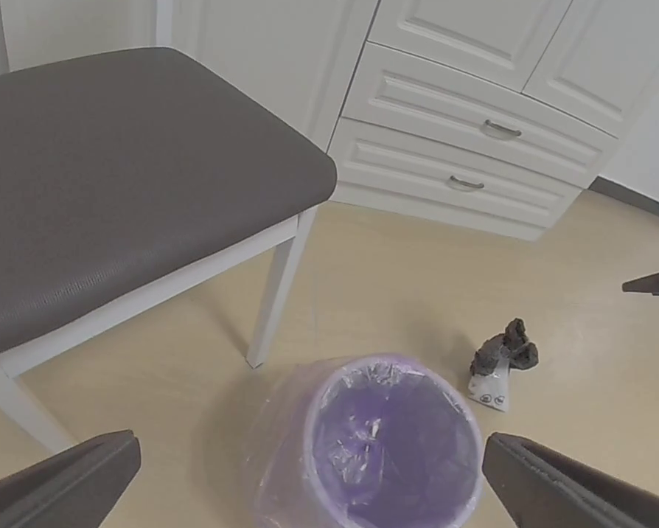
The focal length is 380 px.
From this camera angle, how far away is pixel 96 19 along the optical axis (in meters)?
0.61

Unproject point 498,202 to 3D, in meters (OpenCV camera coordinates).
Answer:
(0.502, -0.180, 1.076)

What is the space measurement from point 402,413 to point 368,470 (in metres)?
0.09

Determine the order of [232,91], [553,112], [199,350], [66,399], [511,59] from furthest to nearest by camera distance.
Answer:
[553,112], [511,59], [199,350], [66,399], [232,91]

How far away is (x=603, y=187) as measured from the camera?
176.2cm

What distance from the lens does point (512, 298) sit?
39.99 inches

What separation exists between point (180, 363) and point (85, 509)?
0.62 meters

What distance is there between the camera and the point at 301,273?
33.86 inches

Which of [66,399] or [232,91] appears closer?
[232,91]

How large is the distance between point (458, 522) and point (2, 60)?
4.561 feet

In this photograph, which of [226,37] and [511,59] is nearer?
[226,37]

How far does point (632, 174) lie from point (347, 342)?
1.93 meters

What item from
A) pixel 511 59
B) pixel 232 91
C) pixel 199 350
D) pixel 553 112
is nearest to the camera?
pixel 232 91

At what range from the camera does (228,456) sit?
0.56 m

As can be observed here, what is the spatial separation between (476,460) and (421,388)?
117mm

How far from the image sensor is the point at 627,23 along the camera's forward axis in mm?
662

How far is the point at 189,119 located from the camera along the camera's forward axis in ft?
1.18

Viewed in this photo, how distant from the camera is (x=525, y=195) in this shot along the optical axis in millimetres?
1060

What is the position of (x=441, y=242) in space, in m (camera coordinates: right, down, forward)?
(0.322, -0.060, 1.082)

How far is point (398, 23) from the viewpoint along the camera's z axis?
687mm

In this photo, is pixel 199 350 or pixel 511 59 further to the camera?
pixel 511 59

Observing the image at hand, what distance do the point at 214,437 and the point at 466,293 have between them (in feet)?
2.30

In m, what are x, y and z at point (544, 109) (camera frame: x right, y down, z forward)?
(0.539, -0.379, 0.842)
